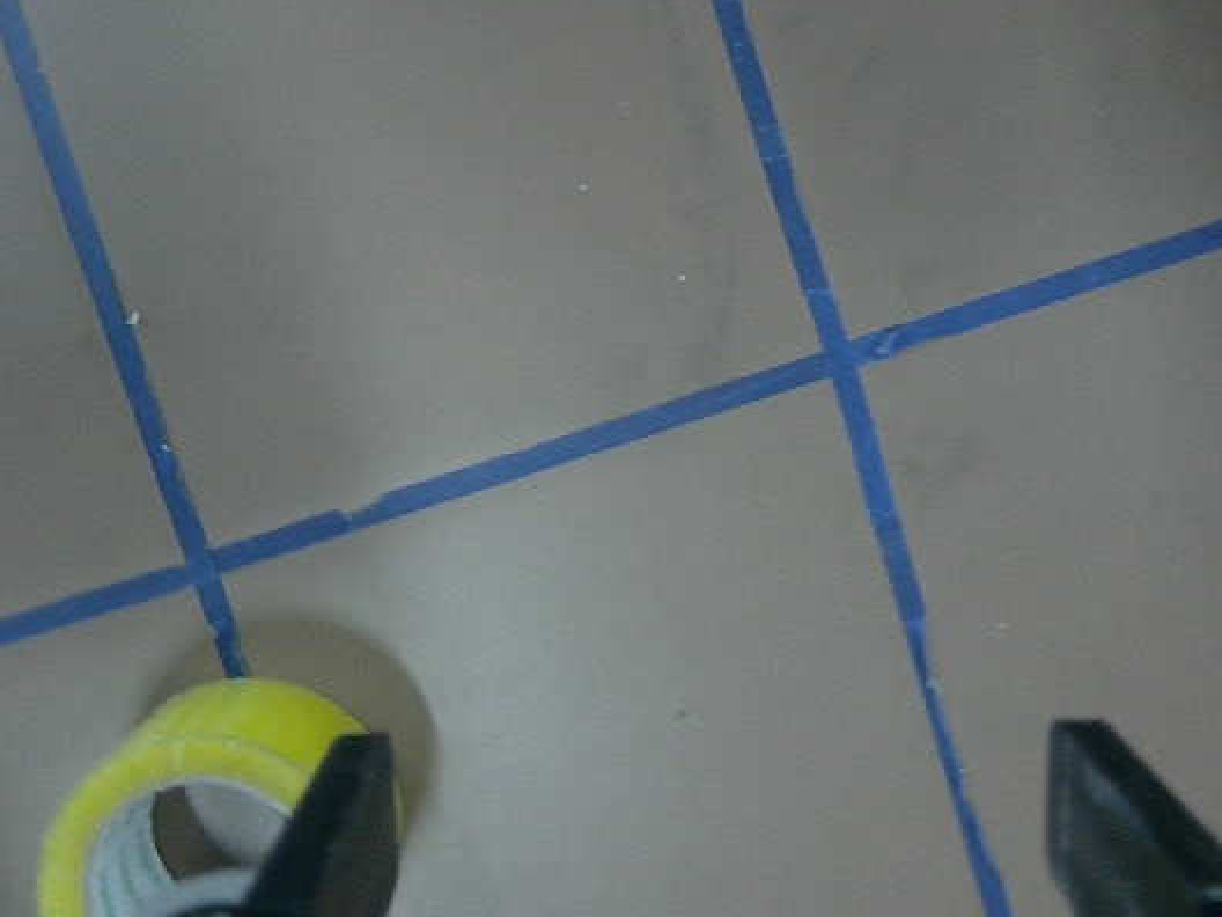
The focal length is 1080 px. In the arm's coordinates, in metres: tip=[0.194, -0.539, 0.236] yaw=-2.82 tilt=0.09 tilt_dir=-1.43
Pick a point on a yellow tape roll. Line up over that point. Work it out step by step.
Yellow tape roll: at (255, 737)
Spot straight below the gripper: (658, 507)
Offset right in the image ≈ -0.137 m
Offset up in the image ≈ -0.068 m
Image right, in the arm's axes = (cos(yaw), sin(yaw)) = (cos(-2.82), sin(-2.82)) = (-0.949, -0.316)
Image up, in the arm's axes = (-sin(yaw), cos(yaw)) = (0.316, -0.949)
Move = offset right × image right + offset up × image up = -0.137 × (-0.949, -0.316) + (-0.068) × (0.316, -0.949) = (0.109, 0.108) m
Goal = tip + move = (0.194, -0.539) + (0.109, 0.108) = (0.303, -0.431) m
Length of the move = √(0.109² + 0.108²) = 0.153 m
Lined up before moving (within 0.02 m)? 0.153 ≥ 0.02, so no
